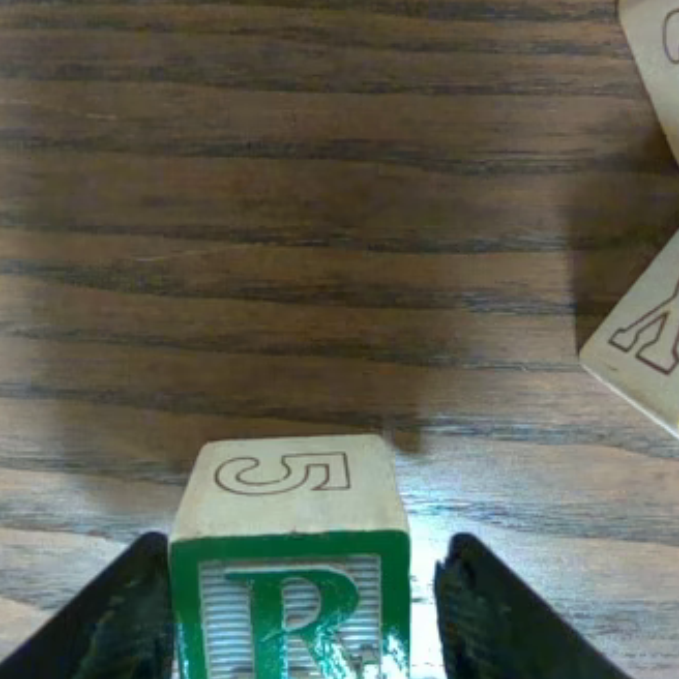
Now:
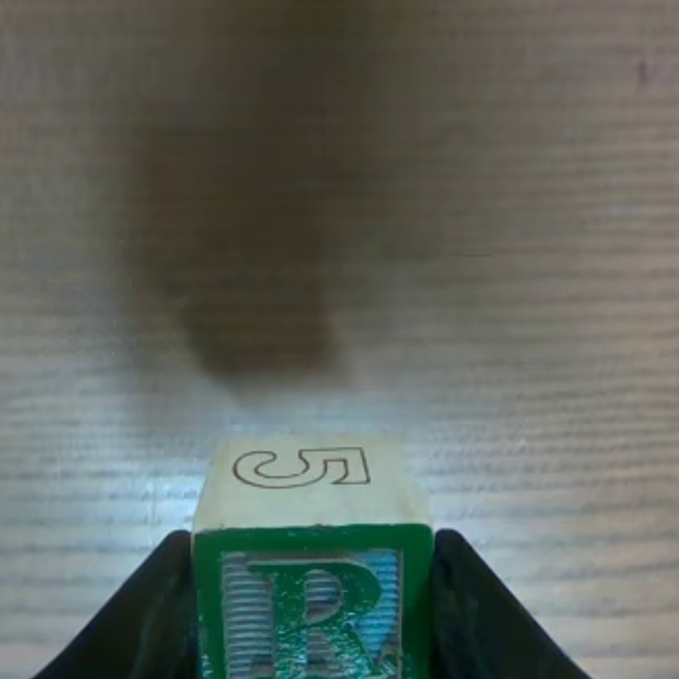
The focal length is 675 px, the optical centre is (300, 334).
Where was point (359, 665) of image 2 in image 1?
moved
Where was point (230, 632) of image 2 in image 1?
moved
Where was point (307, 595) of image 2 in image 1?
moved
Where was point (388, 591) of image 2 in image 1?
moved
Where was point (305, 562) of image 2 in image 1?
moved
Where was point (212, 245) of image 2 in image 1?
out of view
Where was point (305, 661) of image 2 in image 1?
moved
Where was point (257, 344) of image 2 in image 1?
out of view
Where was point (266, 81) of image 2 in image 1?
out of view
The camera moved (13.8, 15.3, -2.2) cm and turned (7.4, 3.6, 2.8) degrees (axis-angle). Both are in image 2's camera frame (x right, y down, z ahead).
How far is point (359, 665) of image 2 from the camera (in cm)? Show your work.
Same point in image 1: it moved, so can't triangulate
Depth by eye ≈ 8.7 cm
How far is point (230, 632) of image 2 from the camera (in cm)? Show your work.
Same point in image 1: it moved, so can't triangulate
Depth by eye ≈ 8.6 cm
